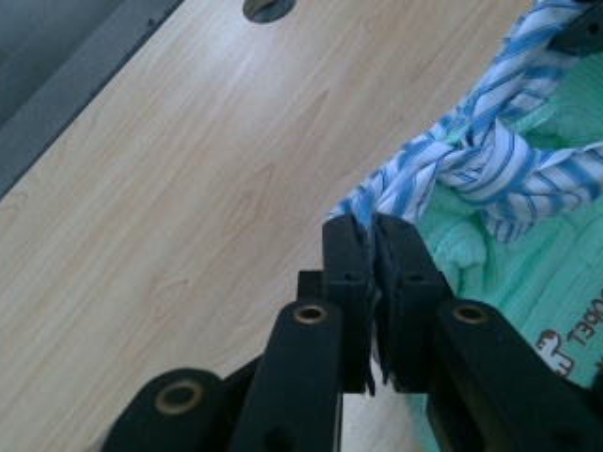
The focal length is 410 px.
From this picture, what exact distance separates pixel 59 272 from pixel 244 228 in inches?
5.47

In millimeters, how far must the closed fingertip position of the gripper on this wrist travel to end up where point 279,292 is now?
148

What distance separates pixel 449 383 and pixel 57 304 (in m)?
0.295

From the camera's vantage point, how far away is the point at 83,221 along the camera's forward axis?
31.1cm

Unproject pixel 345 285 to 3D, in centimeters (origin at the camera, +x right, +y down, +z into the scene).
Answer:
(0.8, 1.1, 7.6)

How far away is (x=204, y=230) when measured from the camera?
11.20 inches

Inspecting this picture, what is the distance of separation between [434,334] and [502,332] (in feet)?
0.036

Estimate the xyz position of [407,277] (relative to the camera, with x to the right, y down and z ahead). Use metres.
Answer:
(0.019, 0.009, 0.073)

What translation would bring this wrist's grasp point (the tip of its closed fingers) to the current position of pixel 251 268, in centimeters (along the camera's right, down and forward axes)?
(-4.7, 2.0, 15.2)

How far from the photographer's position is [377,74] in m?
0.301

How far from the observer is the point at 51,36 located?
1.285 metres

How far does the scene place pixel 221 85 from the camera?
33.2 cm

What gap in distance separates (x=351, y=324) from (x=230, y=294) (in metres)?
0.194

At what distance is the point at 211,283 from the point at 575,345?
21.1 centimetres

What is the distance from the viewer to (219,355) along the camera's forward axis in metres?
0.249

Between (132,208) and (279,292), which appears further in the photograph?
(132,208)

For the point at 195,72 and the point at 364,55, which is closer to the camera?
the point at 364,55

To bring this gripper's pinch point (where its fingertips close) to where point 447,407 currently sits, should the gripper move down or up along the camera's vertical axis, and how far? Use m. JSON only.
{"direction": "down", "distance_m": 0.023}

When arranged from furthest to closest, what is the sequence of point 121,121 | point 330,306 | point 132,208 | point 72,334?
point 121,121
point 132,208
point 72,334
point 330,306

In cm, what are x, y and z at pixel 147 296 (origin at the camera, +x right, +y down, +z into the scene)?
(-10.1, 4.7, 27.5)

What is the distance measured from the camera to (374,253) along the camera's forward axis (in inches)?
3.77

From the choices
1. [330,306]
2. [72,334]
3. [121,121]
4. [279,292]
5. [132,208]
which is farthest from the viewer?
[121,121]

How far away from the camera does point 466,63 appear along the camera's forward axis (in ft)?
0.942

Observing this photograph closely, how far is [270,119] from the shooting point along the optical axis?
1.010 ft

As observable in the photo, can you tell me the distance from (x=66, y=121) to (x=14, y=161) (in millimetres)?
197

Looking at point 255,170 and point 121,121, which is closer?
point 255,170

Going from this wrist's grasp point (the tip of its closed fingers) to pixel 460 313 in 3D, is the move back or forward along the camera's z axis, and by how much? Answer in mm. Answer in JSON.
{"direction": "back", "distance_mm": 44}
